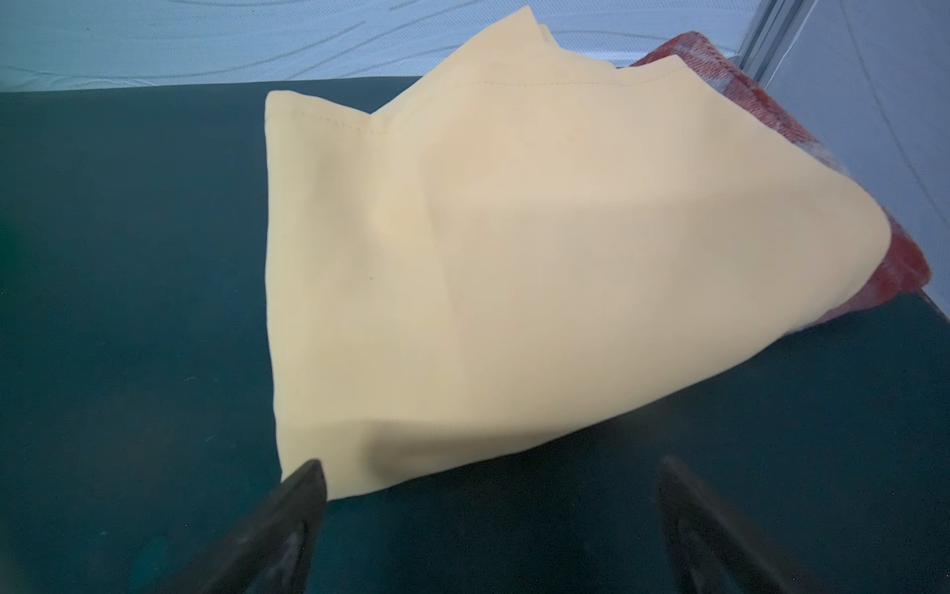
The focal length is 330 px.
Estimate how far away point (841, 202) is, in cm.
12.5
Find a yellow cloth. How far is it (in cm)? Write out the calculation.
Location: (549, 240)
Endpoints: (267, 314), (786, 141)
Size in pixels = sqrt((786 - 267)^2 + (314 - 141)^2) = 547 px
Real size: about 22.7 cm
Depth = focal length * real size / size in pixels = 330 * 22.7 / 547 = 13.7 cm
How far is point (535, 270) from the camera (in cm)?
14.1
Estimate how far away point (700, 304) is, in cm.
12.8
